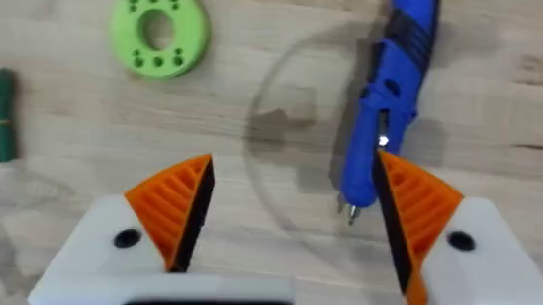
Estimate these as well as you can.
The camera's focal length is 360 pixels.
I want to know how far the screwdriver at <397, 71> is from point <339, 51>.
0.063 meters
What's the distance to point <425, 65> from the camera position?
0.306 meters
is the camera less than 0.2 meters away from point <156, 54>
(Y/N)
N
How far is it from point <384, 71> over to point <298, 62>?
0.085 meters
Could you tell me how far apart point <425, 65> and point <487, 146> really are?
0.112 meters
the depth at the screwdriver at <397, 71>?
0.304 meters
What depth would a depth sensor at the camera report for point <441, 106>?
0.343 meters
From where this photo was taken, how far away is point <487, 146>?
0.346 meters
